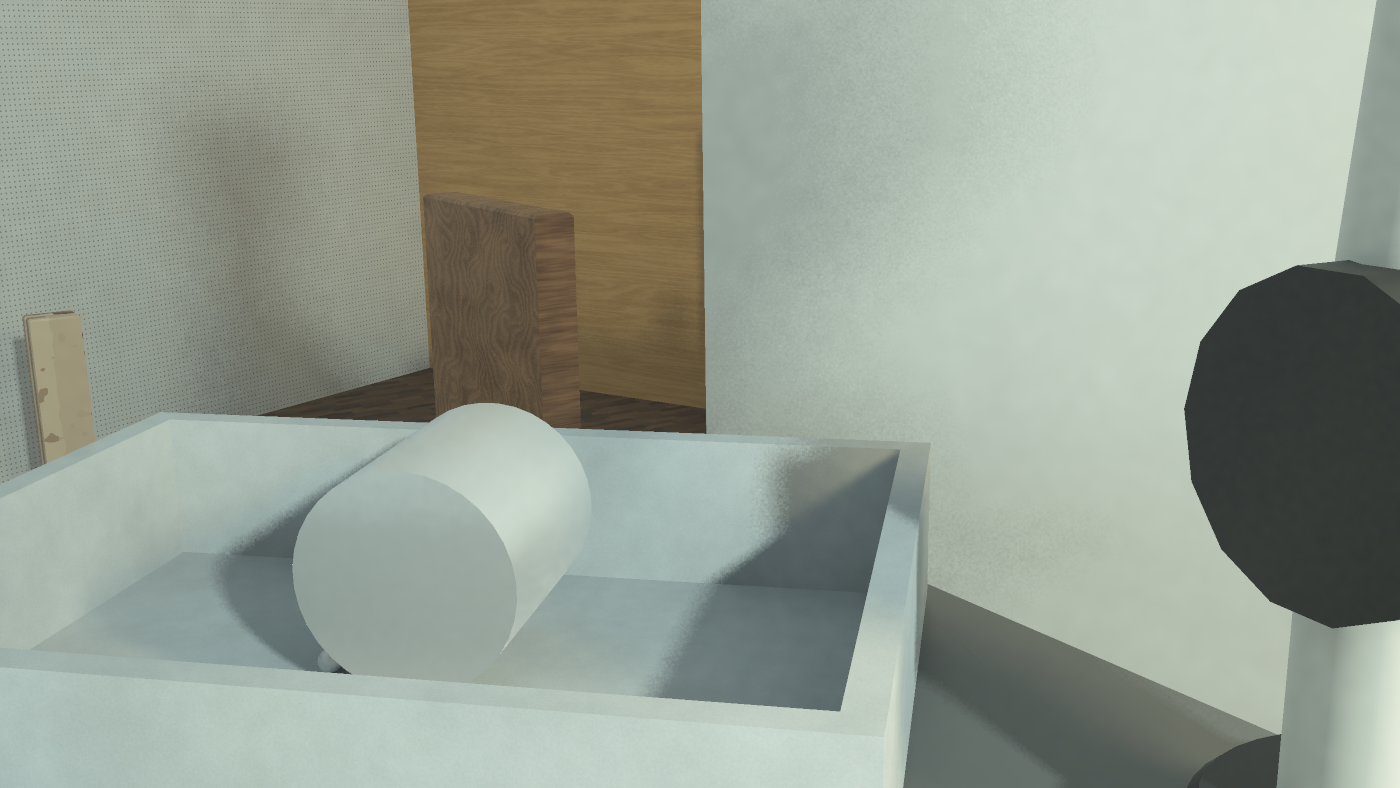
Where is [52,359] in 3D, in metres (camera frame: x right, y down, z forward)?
(-1.418, -0.076, 3.162)

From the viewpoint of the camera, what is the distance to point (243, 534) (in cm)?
75.0

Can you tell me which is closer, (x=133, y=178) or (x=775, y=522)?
(x=775, y=522)

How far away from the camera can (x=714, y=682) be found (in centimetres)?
59.7

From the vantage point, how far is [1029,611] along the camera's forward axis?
783 mm

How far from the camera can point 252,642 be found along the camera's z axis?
25.32 inches

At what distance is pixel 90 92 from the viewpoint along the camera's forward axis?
3.871 m

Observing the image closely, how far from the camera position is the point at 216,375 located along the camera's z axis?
4330 millimetres

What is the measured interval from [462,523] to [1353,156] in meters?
0.322

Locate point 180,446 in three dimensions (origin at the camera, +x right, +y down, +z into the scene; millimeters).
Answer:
(-268, 27, 745)

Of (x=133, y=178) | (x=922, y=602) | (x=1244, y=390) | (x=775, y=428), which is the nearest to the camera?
(x=1244, y=390)

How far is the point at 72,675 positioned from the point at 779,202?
0.570 metres

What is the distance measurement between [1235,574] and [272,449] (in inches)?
18.64

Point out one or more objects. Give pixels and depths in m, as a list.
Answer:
- mug (442, 546): 0.539 m

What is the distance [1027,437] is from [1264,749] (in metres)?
0.306

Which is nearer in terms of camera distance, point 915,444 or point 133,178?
point 915,444

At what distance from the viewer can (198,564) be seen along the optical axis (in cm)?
74.1

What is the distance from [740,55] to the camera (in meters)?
0.927
